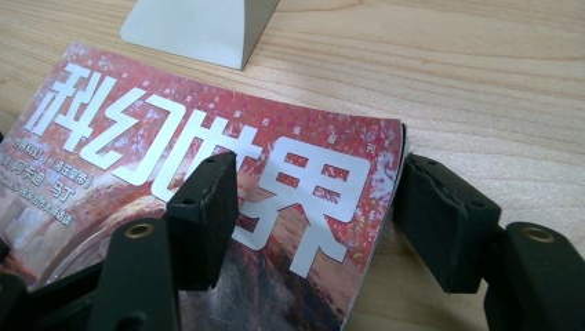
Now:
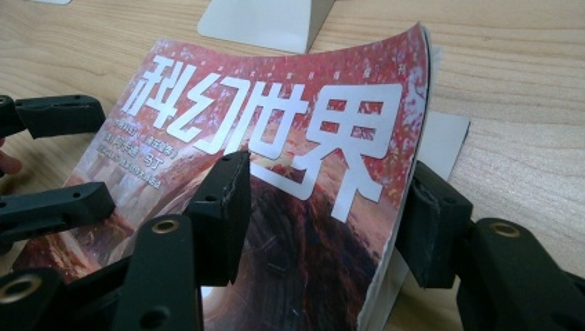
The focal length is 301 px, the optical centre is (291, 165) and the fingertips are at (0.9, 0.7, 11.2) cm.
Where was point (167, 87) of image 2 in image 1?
[81, 102]
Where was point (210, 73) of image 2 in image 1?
[133, 88]
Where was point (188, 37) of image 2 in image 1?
[109, 43]
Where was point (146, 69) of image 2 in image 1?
[57, 79]
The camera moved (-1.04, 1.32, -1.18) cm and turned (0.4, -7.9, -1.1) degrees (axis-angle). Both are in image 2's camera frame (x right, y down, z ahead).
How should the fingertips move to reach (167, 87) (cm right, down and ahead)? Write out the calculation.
In image 1: (81, 102)
Lens distortion: small
Corrected for the turn = (81, 102) rotated by (-0.4, 7.9, 1.1) degrees = (139, 106)
Disparity in x = 139 - 167 = -28 px
Pixels from centre = 139 - 291 = -152 px
Depth = (focal length · move right - pixels from centre · move ahead) / disparity = (301 · (-1.04) - (-152) · (-1.18)) / (-28) = (-313.04 - 179.36) / (-28) = -492.4 / (-28) = 17.6 cm
Right of the camera = (x - centre x) · depth / focal length = (167 - 291) · 17.6 / 301 = -7.3 cm
Down from the camera = (y - centre y) · depth / focal length = (87 - 165) · 17.6 / 301 = -4.6 cm
Offset = (right, down, depth) - fingertips = (-7.3, -4.6, 17.6) - (0.9, 0.7, 11.2) = (-8.2, -5.3, 6.4) cm
Would the fingertips close on that exact spot? no
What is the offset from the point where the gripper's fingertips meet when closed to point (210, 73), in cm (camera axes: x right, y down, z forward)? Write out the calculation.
In image 1: (133, 88)
Lens distortion: small
Corrected for the turn = (133, 88) rotated by (-0.4, 7.9, 1.1) degrees = (184, 92)
Disparity in x = 184 - 210 = -26 px
Pixels from centre = 184 - 291 = -107 px
Depth = (focal length · move right - pixels from centre · move ahead) / disparity = (301 · (-1.04) - (-107) · (-1.18)) / (-26) = (-313.04 - 126.26) / (-26) = -439.3 / (-26) = 16.9 cm
Right of the camera = (x - centre x) · depth / focal length = (210 - 291) · 16.9 / 301 = -4.5 cm
Down from the camera = (y - centre y) · depth / focal length = (73 - 165) · 16.9 / 301 = -5.2 cm
Offset = (right, down, depth) - fingertips = (-4.5, -5.2, 16.9) - (0.9, 0.7, 11.2) = (-5.4, -5.9, 5.7) cm
Would the fingertips close on that exact spot? no
